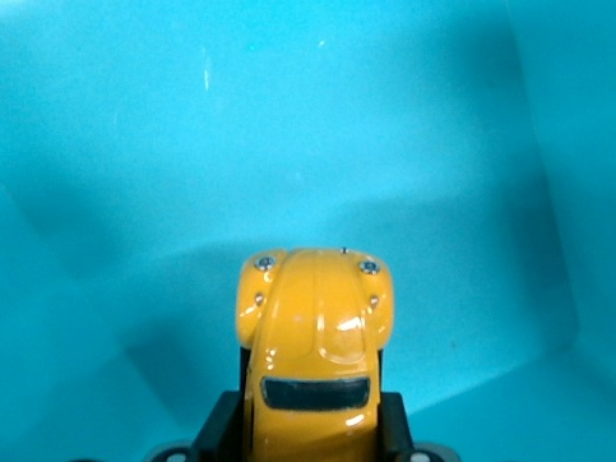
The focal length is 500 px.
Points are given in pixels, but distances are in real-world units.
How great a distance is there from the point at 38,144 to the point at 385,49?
0.146 metres

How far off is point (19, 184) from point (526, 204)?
225mm

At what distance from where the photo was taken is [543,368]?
26.0 centimetres

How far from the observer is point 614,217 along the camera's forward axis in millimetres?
194

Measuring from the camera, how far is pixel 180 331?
24.3 centimetres

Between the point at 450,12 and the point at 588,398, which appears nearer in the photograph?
the point at 450,12

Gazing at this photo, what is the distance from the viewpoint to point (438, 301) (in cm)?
25.0

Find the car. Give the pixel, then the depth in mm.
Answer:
[314,373], 137 mm

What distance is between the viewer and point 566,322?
0.847ft

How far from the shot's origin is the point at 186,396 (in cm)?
25.6

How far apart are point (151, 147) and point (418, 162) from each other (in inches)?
4.56

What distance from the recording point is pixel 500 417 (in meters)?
0.249

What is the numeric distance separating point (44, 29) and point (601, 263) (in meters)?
0.250

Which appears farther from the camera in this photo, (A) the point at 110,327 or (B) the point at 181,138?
(A) the point at 110,327

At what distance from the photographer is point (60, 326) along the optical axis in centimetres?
20.9

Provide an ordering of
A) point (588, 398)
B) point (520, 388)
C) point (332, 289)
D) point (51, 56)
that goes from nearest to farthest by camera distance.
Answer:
point (332, 289), point (51, 56), point (588, 398), point (520, 388)

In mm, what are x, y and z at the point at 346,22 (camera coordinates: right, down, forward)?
(16, -84, 199)

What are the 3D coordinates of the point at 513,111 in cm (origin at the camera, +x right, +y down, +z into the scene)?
(9.3, -5.4, 21.6)
